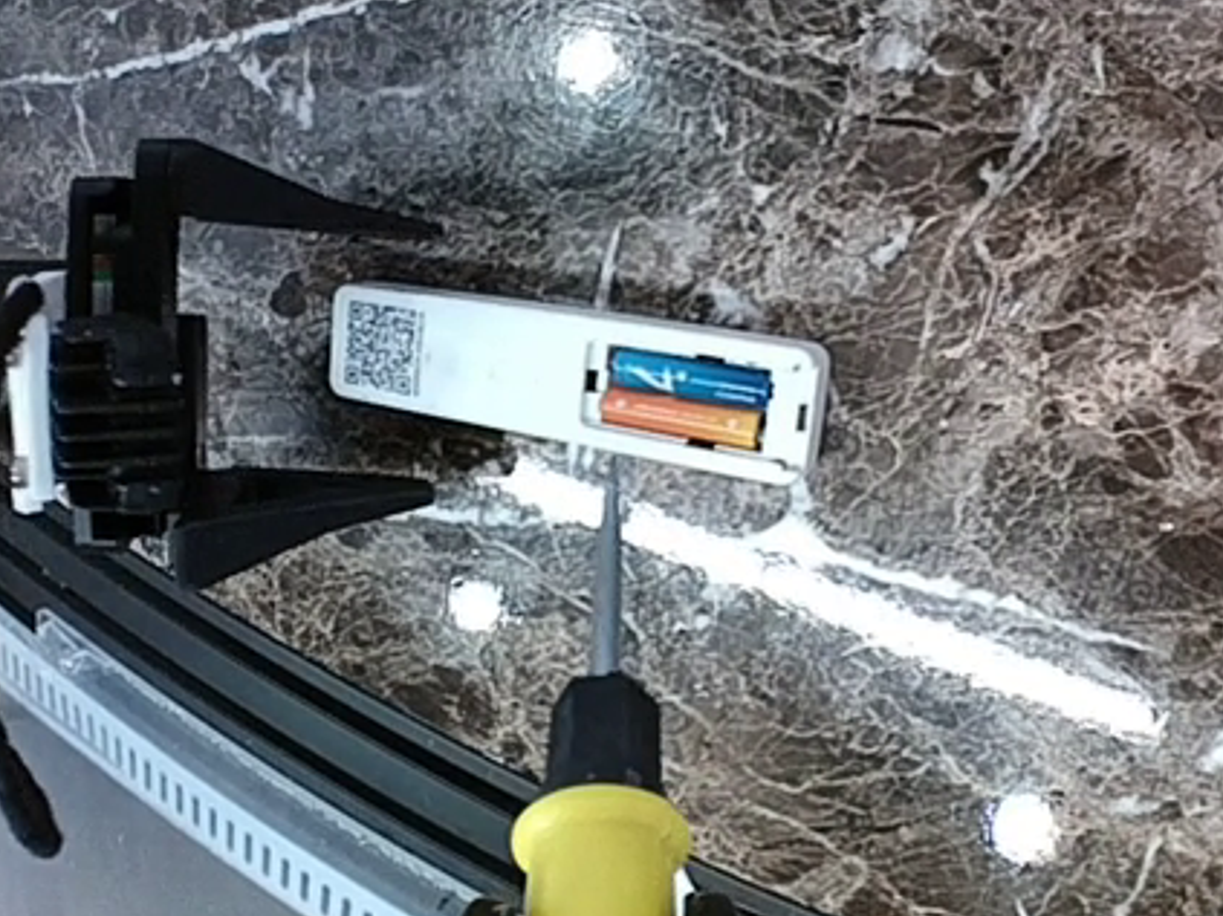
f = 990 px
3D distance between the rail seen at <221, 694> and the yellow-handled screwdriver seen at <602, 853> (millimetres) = 335
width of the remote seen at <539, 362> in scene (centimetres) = 3.8
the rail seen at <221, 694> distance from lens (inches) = 14.9
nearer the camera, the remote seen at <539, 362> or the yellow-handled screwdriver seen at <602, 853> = yellow-handled screwdriver
